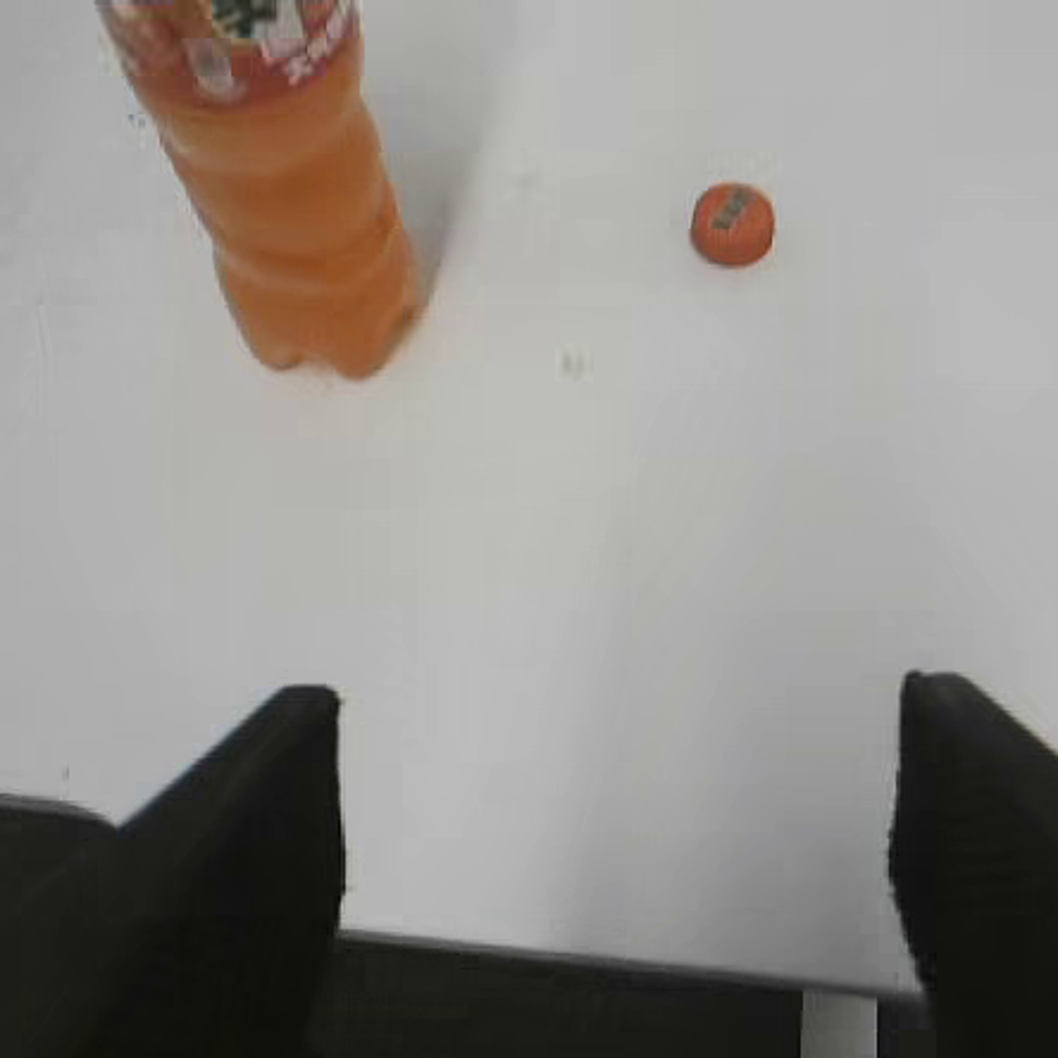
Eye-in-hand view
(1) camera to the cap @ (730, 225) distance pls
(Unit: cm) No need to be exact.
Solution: 40 cm.
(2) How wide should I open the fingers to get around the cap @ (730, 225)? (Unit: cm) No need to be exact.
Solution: 3 cm.
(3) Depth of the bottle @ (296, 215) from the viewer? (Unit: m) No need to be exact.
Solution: 0.31 m.
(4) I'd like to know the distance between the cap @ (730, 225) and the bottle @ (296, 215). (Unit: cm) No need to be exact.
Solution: 15 cm.
